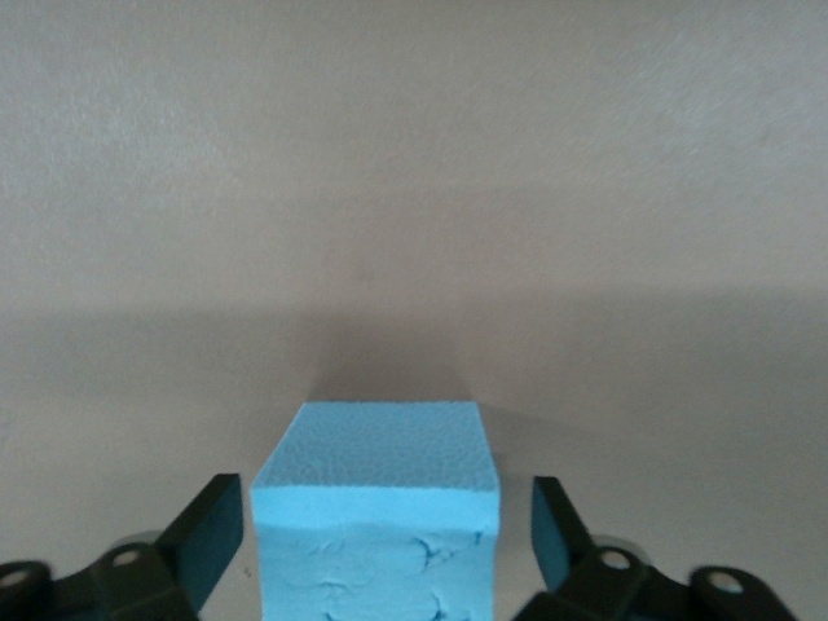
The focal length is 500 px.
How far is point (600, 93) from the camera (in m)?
0.154
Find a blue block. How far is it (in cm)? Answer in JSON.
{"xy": [378, 494], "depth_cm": 11.4}
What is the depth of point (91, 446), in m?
0.176
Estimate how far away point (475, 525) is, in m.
0.115
